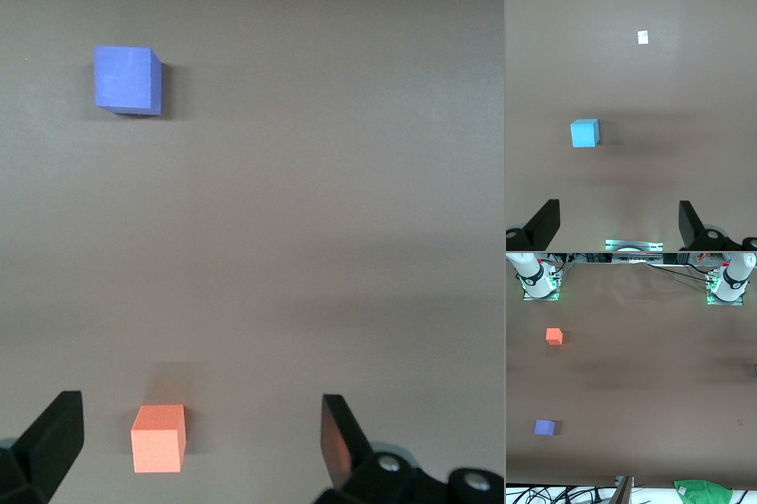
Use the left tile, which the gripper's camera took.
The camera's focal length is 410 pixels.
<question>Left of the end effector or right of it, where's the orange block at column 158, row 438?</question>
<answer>left</answer>
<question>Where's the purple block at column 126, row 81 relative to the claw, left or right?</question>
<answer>left</answer>
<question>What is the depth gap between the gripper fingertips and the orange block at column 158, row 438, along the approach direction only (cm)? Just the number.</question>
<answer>33.2</answer>
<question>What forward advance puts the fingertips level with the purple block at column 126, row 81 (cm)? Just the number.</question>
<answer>28.4</answer>
